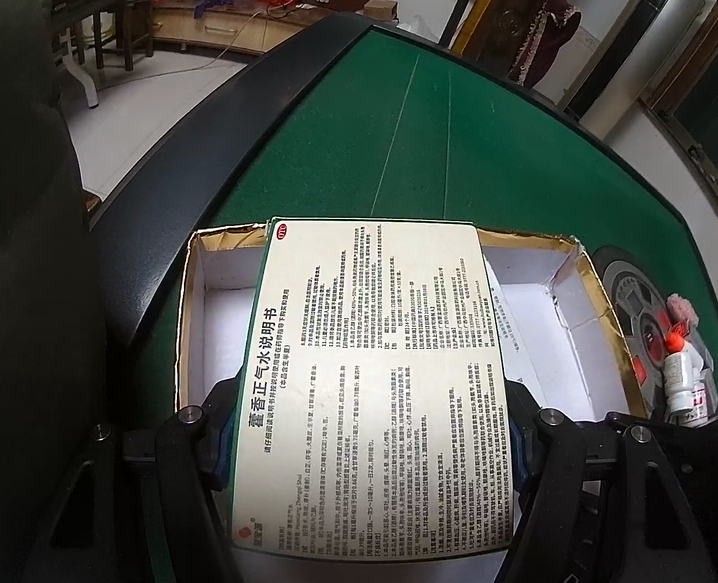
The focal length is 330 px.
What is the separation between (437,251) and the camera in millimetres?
102

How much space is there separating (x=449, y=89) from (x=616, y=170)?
0.363m

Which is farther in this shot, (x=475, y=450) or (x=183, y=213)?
(x=183, y=213)

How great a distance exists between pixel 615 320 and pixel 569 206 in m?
0.182

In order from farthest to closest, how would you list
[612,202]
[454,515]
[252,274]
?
[612,202], [252,274], [454,515]

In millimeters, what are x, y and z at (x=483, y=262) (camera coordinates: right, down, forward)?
(40, -9, 100)

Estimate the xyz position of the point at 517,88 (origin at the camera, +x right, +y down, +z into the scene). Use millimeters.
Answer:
(259, -331, 426)

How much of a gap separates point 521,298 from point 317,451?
17.6 cm

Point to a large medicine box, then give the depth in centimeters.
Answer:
(373, 382), 8.1 centimeters

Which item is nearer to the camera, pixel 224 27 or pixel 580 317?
pixel 580 317

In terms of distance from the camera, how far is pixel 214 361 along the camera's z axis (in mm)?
133

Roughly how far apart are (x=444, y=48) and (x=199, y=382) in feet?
1.869

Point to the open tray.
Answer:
[187,306]

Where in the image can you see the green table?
[481, 144]

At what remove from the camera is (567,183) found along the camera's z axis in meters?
0.319

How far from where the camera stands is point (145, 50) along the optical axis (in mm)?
1352

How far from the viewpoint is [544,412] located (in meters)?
0.075

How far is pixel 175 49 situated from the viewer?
1.473m

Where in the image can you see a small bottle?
[683, 382]

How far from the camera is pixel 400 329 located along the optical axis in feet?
0.291

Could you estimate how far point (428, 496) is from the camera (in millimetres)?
66
